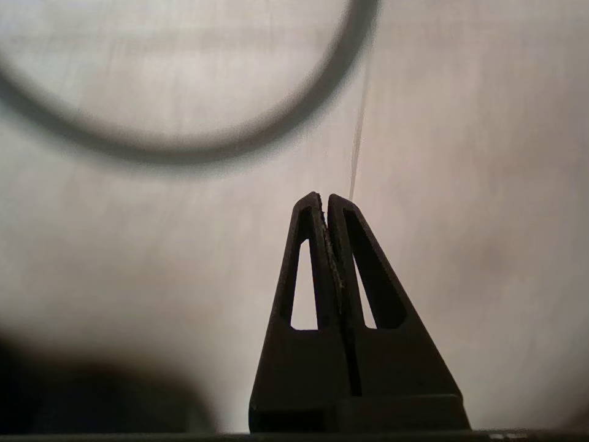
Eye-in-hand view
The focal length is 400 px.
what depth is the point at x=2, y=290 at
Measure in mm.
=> about 397 millimetres
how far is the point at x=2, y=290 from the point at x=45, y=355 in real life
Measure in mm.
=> about 136 millimetres
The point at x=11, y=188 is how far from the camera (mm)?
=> about 313 millimetres
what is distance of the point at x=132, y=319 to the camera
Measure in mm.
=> about 456 millimetres
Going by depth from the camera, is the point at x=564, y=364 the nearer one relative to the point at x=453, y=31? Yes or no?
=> no
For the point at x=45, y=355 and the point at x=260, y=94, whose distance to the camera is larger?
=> the point at x=45, y=355
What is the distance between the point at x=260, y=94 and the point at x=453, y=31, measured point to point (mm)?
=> about 136 millimetres
